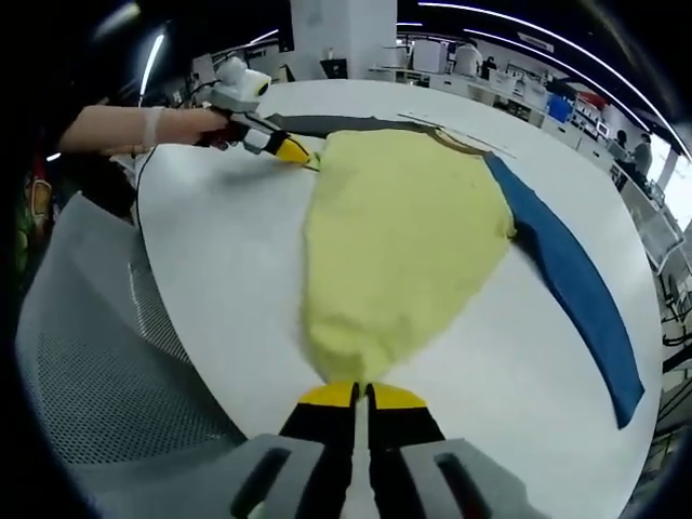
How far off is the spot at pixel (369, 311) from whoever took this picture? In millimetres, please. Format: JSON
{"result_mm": 156}
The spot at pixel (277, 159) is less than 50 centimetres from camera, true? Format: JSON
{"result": true}
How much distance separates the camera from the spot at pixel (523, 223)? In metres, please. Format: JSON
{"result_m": 0.192}
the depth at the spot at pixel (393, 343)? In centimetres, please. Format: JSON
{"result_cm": 14.9}
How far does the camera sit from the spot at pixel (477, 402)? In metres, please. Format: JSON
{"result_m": 0.123}
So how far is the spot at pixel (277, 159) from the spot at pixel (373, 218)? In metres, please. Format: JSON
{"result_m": 0.227}
